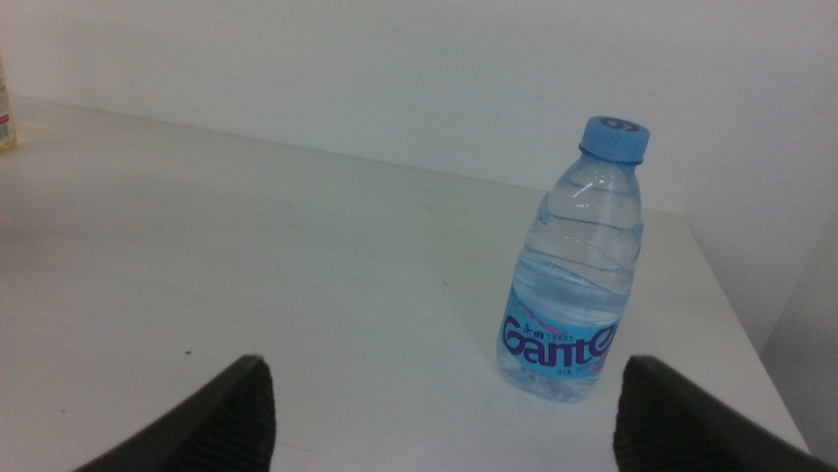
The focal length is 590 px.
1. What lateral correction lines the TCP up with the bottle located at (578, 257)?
Right by 7.7 centimetres.
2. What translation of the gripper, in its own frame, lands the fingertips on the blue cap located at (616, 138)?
Right by 8.9 centimetres, then up by 1.5 centimetres, then forward by 18.8 centimetres.
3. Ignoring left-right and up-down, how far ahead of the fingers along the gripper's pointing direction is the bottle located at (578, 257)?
19.0 centimetres.
